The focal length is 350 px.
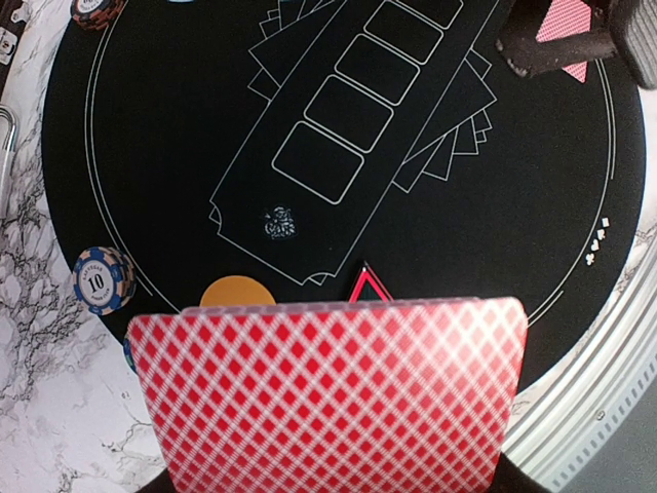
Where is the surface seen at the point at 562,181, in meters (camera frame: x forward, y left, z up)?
(0.205, -0.160, 0.051)

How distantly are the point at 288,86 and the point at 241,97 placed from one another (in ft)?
0.10

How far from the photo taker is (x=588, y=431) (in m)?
0.23

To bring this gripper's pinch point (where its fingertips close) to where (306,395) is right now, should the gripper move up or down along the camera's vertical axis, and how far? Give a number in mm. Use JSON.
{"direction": "up", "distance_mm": 32}

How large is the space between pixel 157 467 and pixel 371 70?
0.33 m

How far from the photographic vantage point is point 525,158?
0.663ft

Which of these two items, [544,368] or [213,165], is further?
[544,368]

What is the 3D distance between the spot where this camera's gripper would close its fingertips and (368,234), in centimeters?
12.8

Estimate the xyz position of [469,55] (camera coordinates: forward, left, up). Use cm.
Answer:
(19.4, -9.0, 13.2)

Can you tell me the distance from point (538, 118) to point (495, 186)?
6.4 cm

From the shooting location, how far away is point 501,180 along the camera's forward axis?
203 mm

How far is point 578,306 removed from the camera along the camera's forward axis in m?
0.21

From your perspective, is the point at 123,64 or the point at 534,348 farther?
the point at 534,348

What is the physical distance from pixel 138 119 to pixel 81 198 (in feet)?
0.22

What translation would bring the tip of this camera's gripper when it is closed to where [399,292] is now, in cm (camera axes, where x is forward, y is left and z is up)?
(11.3, -3.8, 3.0)

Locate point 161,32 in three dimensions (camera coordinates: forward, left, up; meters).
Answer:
(0.181, 0.117, 0.149)

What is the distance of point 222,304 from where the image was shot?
19.7 cm

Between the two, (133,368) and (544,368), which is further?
(544,368)

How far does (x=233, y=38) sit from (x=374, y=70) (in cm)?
9.2

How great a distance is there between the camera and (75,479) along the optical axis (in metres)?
0.21

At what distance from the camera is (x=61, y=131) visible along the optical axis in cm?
18.3

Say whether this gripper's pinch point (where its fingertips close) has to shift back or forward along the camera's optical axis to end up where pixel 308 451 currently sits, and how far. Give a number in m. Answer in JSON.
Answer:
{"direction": "back", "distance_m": 0.042}

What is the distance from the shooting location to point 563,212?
0.21 meters

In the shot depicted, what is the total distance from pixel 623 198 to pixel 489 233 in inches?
5.42

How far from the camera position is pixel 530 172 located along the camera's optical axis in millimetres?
203
